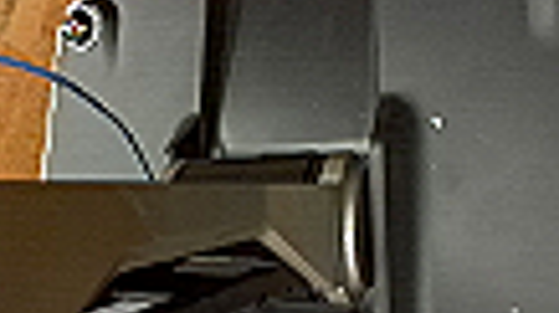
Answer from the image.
| depth of the spot at pixel x=341, y=248 (centimetres) | 33.0 |
| the spot at pixel x=125, y=146 behind the spot at pixel x=510, y=259 (depth) (centimetres) | 17.3 |
| sensor-to-spot at pixel x=443, y=228 distance (centimetres) | 36.8 |
| viewer distance to the spot at pixel x=346, y=115 (centimetres) | 44.8 |
| range to the spot at pixel x=546, y=192 (centimetres) | 35.1 |
| the spot at pixel x=325, y=264 depth (centimetres) | 30.5 |
| estimated 3D distance, the spot at pixel x=125, y=146 to the spot at pixel x=510, y=259 (centimetres) | 40.1 |
